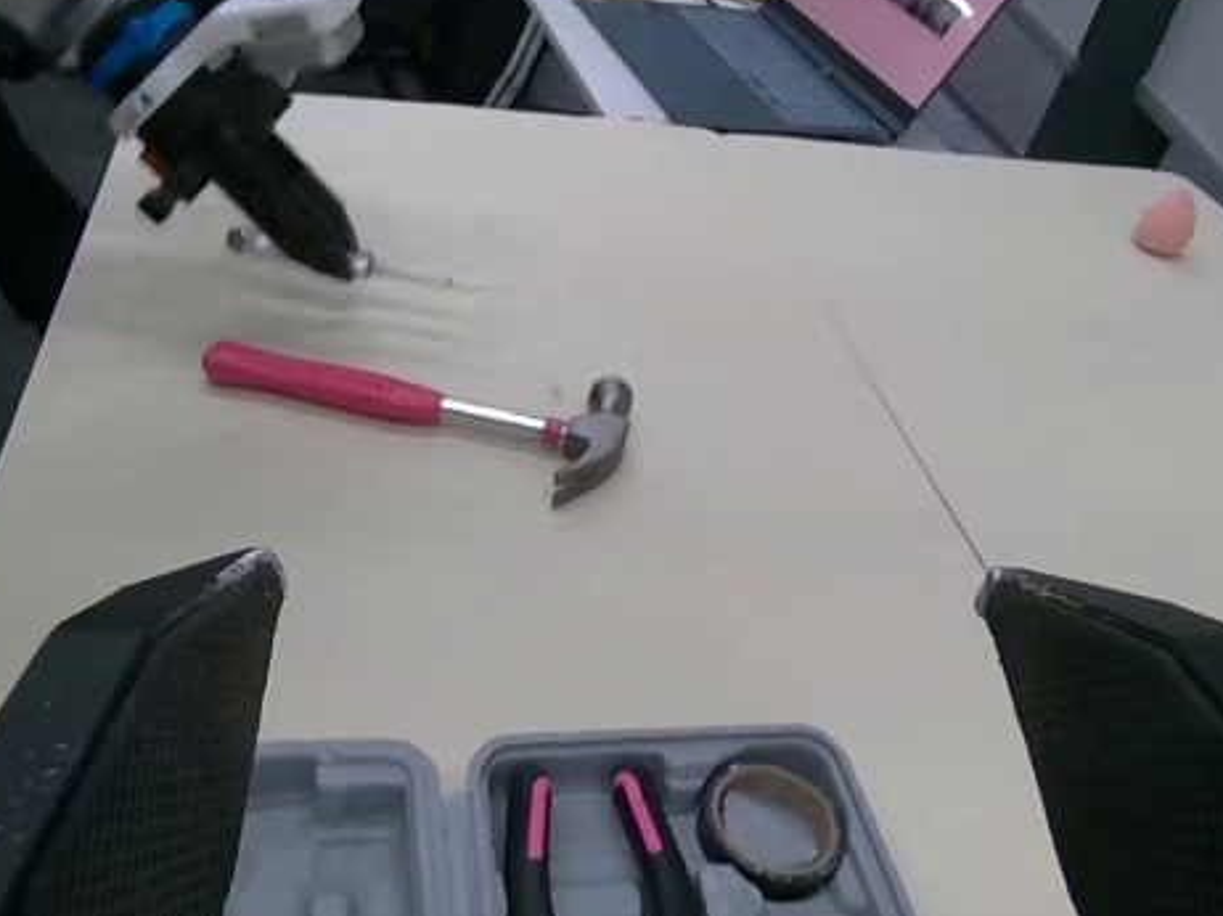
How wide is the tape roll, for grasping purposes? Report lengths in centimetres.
4 cm
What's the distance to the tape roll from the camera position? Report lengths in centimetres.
32 cm
